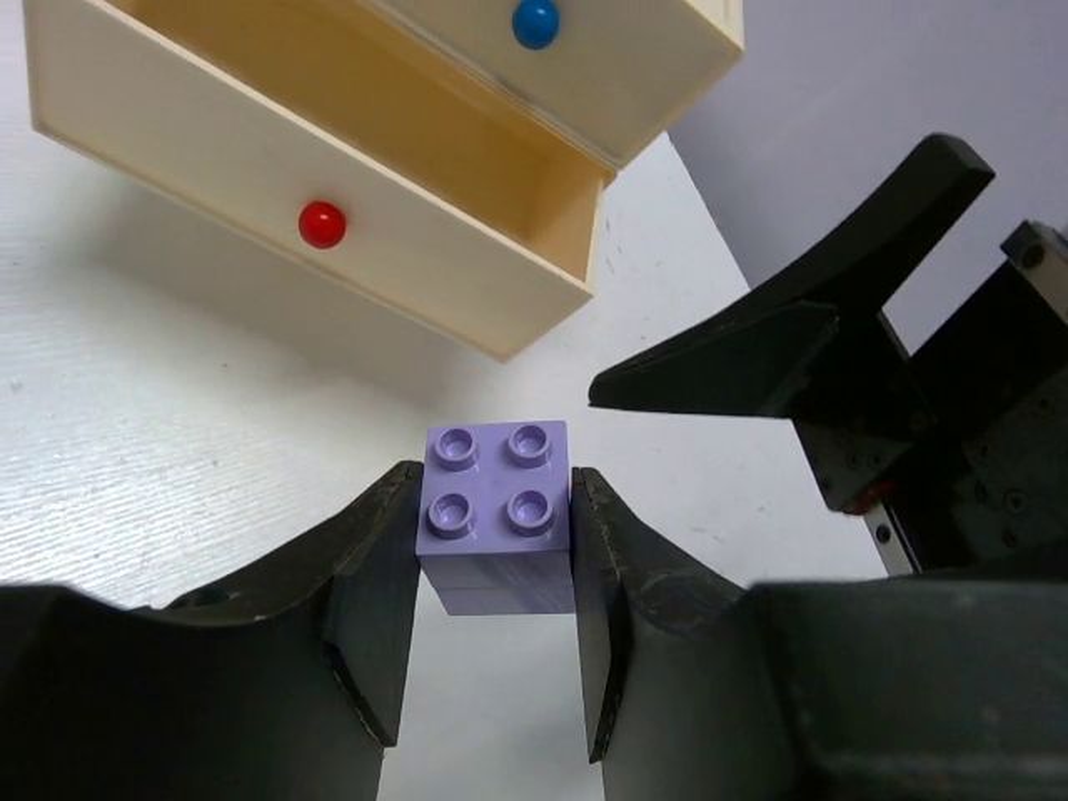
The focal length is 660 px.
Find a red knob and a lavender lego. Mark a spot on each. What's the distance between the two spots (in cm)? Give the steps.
Red knob: pixel (321, 224), depth ≈ 26.5 cm
Lavender lego: pixel (494, 508), depth ≈ 13.5 cm
Gap across the image ≈ 12.1 cm
Depth gap = 26.5 - 13.5 = 13.0 cm
Distance = √(gap across the image² + depth gap²) = √(12.1² + 13.0²) = 17.8 cm
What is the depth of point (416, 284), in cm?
30.3
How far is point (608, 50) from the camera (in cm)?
27.5
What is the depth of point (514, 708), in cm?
36.4
